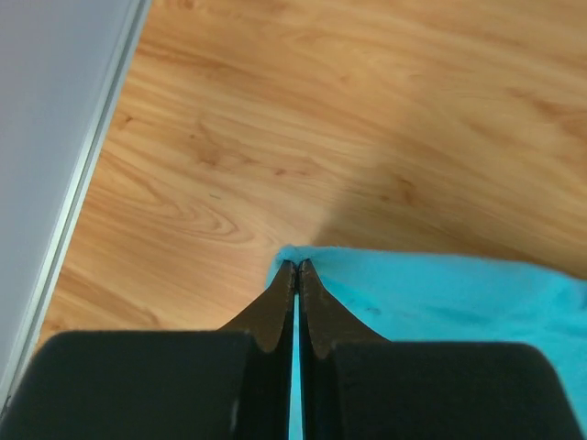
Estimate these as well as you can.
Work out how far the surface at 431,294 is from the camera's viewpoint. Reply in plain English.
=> Its depth is about 30.4 centimetres.
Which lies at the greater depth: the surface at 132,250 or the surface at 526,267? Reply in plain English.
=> the surface at 132,250
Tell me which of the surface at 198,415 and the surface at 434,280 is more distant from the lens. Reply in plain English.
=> The surface at 434,280, by depth.
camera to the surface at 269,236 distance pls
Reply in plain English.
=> About 33.1 centimetres from the camera.
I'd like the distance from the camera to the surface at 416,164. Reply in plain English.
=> Around 31.1 centimetres.
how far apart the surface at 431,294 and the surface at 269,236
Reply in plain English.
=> Roughly 15.1 centimetres.
